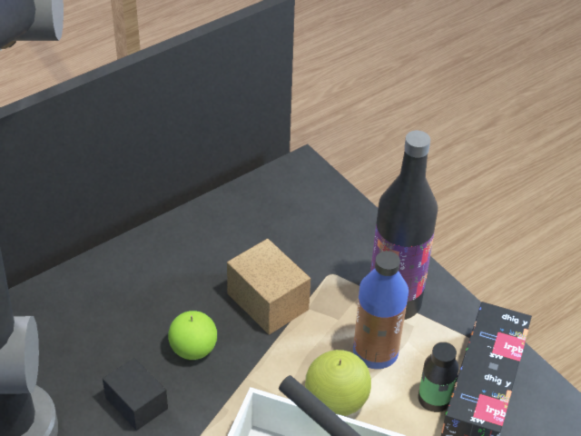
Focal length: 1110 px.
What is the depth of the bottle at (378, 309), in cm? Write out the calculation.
True size ≈ 5.9 cm
Edges: (357, 306), (404, 313)
Apparent size = √((404 - 357)² + (313 - 306)²) = 48 px
Distance from the camera = focal length · true size / apparent size = 1110 · 5.9 / 48 = 136.4 cm
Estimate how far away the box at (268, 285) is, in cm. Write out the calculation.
True size ≈ 11.5 cm
Edges: (238, 255), (298, 315)
Apparent size = √((298 - 238)² + (315 - 255)²) = 85 px
Distance from the camera = focal length · true size / apparent size = 1110 · 11.5 / 85 = 150.2 cm
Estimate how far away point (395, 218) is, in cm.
139.0
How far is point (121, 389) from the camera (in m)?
1.381
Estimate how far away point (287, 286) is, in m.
1.472
